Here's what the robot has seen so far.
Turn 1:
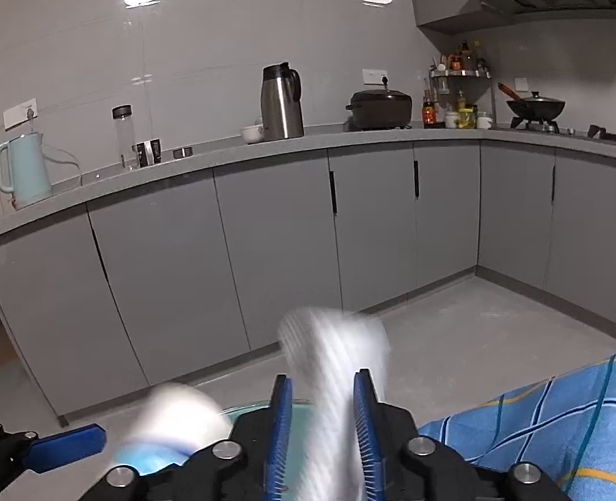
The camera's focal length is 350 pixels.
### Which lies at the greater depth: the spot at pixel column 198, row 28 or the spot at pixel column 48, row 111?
The spot at pixel column 198, row 28

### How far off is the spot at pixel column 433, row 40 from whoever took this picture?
1.9 m

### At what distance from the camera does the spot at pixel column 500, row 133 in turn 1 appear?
1.4 m

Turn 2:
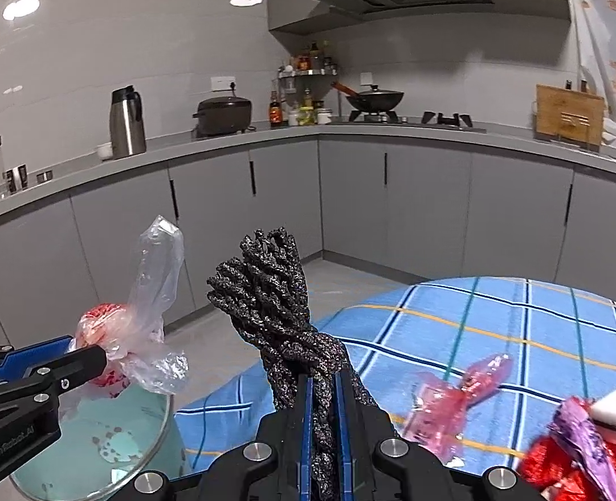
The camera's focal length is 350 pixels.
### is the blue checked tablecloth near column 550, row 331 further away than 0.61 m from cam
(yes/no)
No

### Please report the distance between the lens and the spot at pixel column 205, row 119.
1.7 m

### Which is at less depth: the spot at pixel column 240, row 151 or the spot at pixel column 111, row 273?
The spot at pixel column 111, row 273

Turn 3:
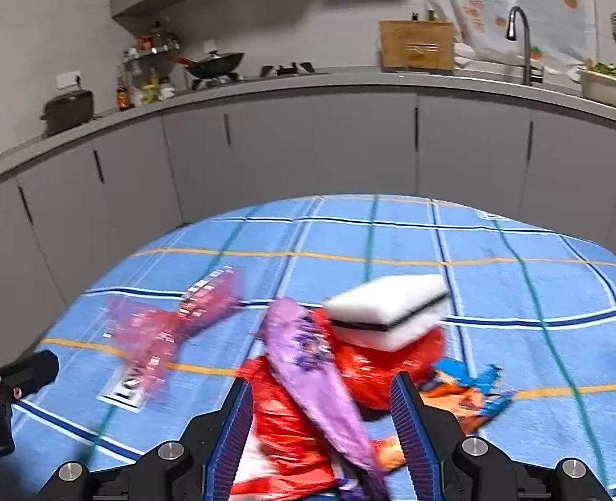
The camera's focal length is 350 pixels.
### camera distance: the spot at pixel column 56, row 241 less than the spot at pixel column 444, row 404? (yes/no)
No

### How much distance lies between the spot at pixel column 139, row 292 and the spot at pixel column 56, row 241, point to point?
1.2 m

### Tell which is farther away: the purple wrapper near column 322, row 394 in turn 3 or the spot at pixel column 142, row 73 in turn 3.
The spot at pixel column 142, row 73 in turn 3

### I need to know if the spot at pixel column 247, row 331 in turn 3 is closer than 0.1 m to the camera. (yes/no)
No

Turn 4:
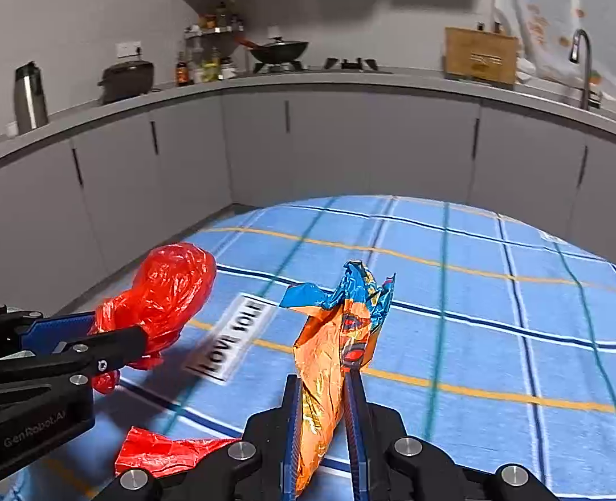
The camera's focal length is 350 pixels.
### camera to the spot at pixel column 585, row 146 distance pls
1.0 m

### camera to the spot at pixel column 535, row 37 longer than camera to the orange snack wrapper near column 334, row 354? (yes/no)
Yes

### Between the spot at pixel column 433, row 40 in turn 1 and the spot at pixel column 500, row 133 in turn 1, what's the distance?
1.0 m

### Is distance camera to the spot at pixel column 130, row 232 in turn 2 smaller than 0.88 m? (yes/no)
No

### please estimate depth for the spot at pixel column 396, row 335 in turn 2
0.4 m

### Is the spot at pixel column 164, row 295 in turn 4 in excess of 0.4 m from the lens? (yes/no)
No

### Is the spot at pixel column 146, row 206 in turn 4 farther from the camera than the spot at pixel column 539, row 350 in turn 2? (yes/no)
Yes

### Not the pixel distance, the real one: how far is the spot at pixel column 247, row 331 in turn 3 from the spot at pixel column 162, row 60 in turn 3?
2.4 m

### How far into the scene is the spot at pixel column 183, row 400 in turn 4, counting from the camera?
0.2 m

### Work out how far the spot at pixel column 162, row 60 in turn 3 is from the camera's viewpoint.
2.0 m

